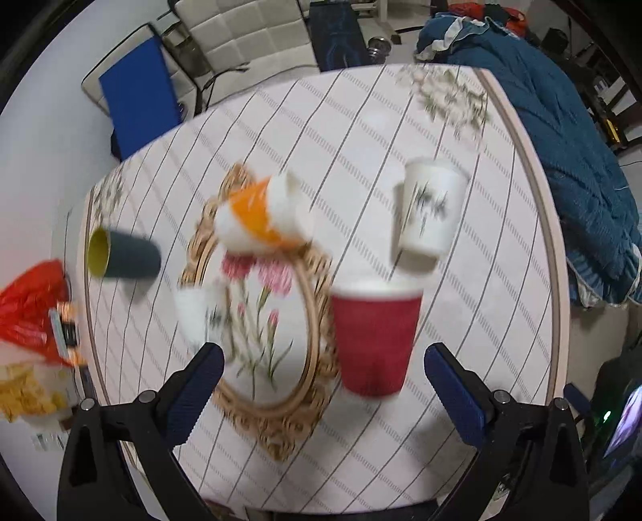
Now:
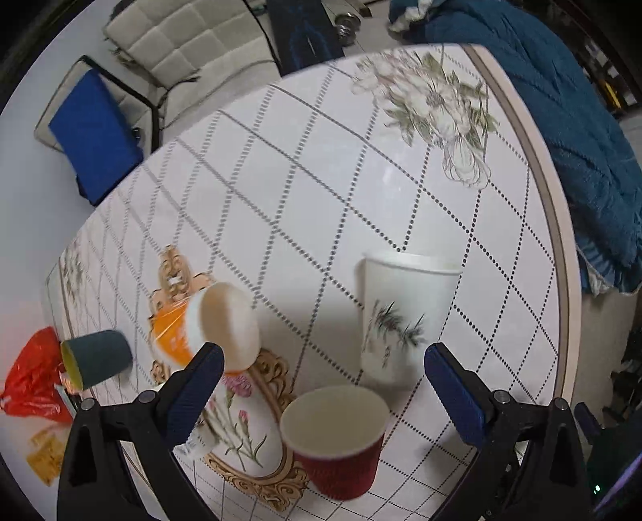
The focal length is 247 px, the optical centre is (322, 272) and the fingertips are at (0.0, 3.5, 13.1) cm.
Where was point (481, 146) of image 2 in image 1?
[480, 129]
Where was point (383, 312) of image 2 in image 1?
[420, 191]
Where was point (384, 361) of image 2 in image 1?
[421, 229]
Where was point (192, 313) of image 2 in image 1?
[276, 181]
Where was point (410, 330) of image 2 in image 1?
[440, 201]
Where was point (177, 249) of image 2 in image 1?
[245, 166]
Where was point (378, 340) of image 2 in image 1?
[416, 214]
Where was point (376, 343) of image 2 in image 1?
[415, 217]
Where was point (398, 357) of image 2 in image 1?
[431, 225]
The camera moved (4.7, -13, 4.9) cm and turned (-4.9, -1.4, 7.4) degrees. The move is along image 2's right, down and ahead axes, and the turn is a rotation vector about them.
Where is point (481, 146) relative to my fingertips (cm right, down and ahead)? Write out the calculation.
In image 1: (480, 129)
Lens distortion: too large to triangulate
Estimated depth ≈ 18.4 cm
Right of the camera ≈ 15.8 cm
Down from the camera ≈ -12.5 cm
From the fingertips = (right, down, depth) − fingertips = (15.8, -12.5, 18.4) − (0.0, 3.5, 13.1) = (15.8, -16.0, 5.3) cm
Would closing now pinch that exact spot? no
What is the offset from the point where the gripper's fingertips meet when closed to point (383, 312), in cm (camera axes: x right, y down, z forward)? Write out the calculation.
In image 1: (420, 191)
Lens distortion: too large to triangulate
Estimated depth ≈ 15.2 cm
Right of the camera = (x − centre x) × depth ÷ focal length = (383 − 322) × 15.2 ÷ 247 = 3.8 cm
Down from the camera = (y − centre y) × depth ÷ focal length = (312 − 272) × 15.2 ÷ 247 = 2.5 cm
From the fingertips = (right, down, depth) − fingertips = (3.8, 2.5, 15.2) − (0.0, 3.5, 13.1) = (3.8, -1.0, 2.1) cm
Would closing now pinch that exact spot? no
